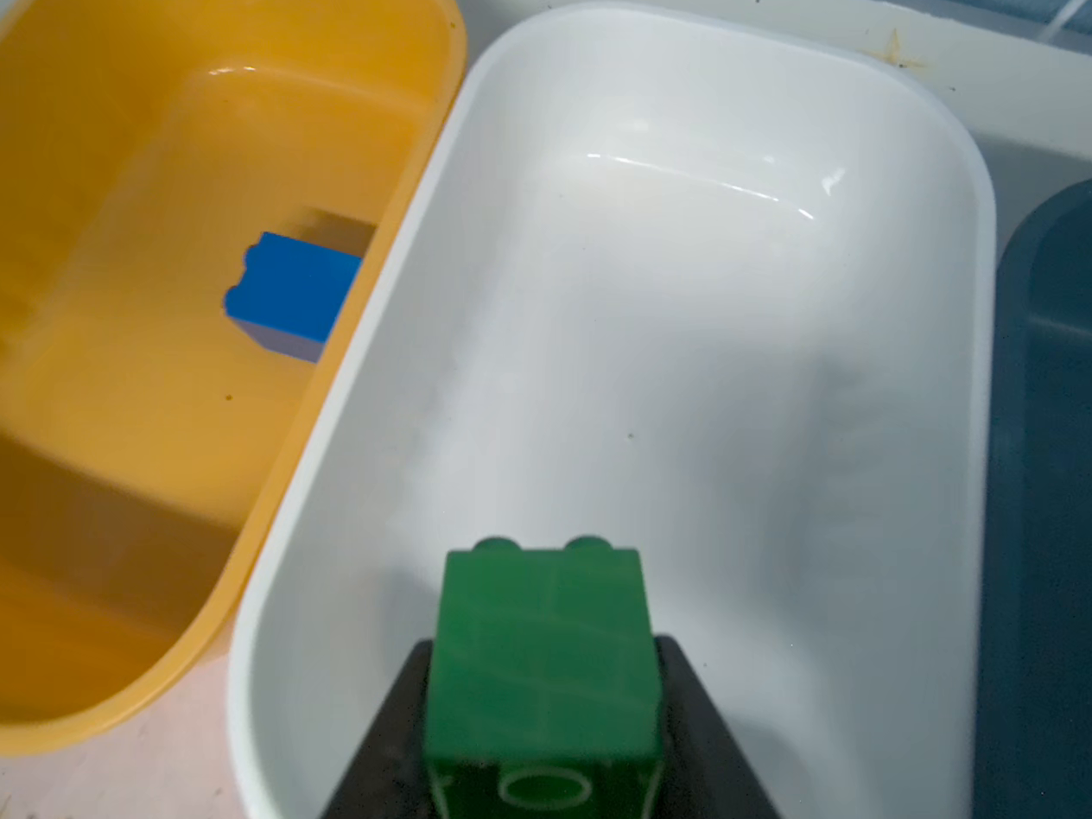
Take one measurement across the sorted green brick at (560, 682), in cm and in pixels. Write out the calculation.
True span ≈ 2.7 cm
Opposite edges: (428, 682), (661, 682)
Span in pixels = 661 - 428 = 233 px
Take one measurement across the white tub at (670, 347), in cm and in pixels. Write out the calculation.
True span ≈ 17.0 cm
Opposite edges: (323, 412), (984, 438)
Span in pixels = √((984 - 323)² + (438 - 412)²) = 662 px
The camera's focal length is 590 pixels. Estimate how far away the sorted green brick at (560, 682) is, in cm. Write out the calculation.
Distance from the camera = focal length × true span / span in pixels = 590 × 2.7 / 233 = 6.8 cm
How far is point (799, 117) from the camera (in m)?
0.213
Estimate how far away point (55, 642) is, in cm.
16.9
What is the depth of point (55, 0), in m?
0.210
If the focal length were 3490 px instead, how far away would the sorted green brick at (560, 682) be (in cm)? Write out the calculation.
Distance from the camera = focal length × true span / span in pixels = 3490 × 2.7 / 233 = 40.4 cm
